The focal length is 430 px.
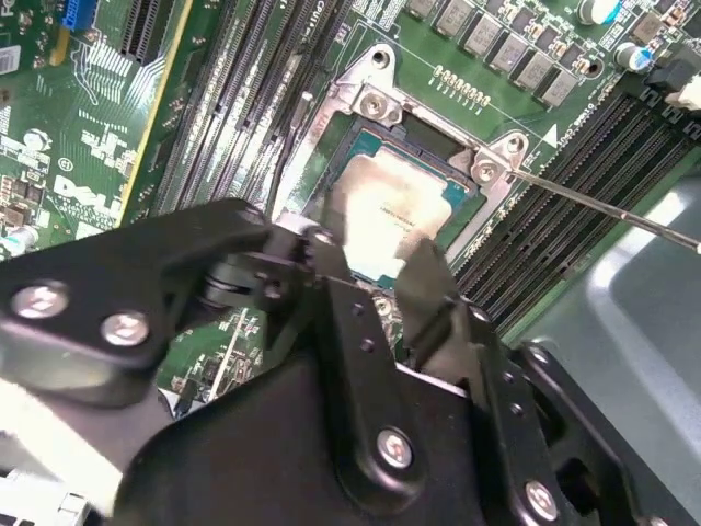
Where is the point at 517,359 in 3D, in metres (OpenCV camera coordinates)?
(0.044, 0.026, 0.112)

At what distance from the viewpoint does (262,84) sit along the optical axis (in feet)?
0.47

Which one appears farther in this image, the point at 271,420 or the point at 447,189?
the point at 447,189

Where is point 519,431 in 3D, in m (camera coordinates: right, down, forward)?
(0.031, 0.031, 0.079)

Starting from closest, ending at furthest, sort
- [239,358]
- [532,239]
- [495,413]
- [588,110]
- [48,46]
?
[495,413], [48,46], [588,110], [532,239], [239,358]

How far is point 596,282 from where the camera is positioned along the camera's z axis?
18.1 cm

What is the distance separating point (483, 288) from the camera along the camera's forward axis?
0.19m

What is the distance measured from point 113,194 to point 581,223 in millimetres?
183

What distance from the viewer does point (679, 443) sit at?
5.02 inches

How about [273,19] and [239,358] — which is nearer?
[273,19]

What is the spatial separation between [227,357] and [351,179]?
114 millimetres

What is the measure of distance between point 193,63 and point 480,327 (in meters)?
0.11

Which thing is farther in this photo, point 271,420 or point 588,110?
point 588,110

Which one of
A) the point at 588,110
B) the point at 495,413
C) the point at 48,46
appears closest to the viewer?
the point at 495,413

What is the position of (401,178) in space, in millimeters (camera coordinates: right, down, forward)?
(19, -29, 155)

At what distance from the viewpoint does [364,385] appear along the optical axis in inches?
2.75

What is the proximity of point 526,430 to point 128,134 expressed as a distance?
6.10 inches

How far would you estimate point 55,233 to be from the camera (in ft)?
0.58

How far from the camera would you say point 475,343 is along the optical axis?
0.350 feet

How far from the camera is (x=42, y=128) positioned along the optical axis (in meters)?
0.15

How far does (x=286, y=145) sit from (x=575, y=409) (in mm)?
120

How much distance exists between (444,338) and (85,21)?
14.4 cm

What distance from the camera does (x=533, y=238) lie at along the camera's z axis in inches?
6.78
